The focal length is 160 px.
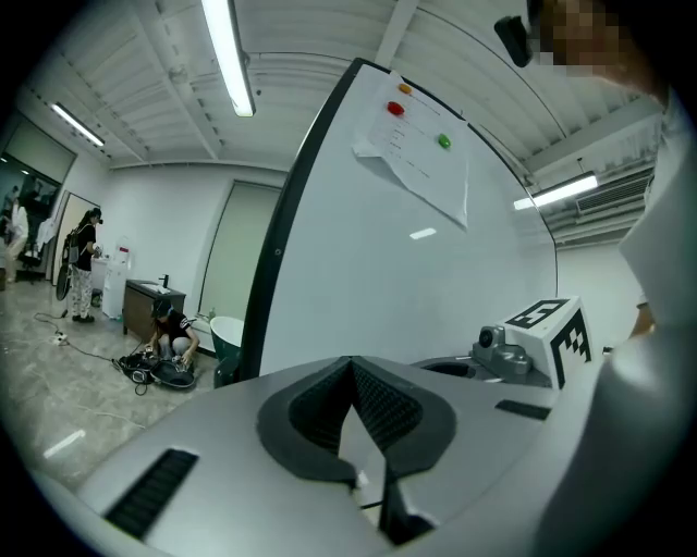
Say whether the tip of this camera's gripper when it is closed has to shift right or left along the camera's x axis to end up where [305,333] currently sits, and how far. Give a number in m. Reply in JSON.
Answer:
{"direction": "left", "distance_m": 0.049}

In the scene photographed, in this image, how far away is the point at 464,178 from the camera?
0.776ft

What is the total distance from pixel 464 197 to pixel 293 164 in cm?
26.9

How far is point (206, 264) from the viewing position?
6.306 ft

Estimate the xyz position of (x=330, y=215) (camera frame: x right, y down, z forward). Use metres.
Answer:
(-0.019, -0.064, 0.161)

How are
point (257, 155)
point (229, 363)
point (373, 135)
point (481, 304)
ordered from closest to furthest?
point (229, 363) → point (373, 135) → point (481, 304) → point (257, 155)

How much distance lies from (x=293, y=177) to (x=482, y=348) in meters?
0.251

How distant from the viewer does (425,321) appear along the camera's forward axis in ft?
0.627

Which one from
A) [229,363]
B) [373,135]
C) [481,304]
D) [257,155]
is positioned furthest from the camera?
[257,155]

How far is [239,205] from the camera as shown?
2095 millimetres

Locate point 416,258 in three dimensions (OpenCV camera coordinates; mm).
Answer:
(82, -24, 191)

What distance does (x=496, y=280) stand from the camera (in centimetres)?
24.9

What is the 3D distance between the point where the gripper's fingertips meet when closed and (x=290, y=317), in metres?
0.074

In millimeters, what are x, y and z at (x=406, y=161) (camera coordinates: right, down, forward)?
(81, -165, 195)

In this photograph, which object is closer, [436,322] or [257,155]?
[436,322]

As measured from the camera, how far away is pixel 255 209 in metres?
2.151

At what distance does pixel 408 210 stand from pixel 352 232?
8.4 cm

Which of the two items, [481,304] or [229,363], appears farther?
[481,304]

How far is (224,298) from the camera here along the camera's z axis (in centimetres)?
201.4

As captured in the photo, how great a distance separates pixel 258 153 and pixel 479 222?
111.96 inches

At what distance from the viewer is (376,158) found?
0.181 metres

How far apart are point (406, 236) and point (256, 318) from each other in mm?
183

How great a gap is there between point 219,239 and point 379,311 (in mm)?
2736

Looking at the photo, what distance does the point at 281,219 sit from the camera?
144 mm

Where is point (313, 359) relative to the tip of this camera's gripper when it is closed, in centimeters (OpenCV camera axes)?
(-4.3, 2.6, 3.9)

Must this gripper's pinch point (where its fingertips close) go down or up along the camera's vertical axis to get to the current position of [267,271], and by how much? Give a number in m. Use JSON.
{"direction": "up", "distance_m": 0.060}

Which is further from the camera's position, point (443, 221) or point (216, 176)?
point (216, 176)
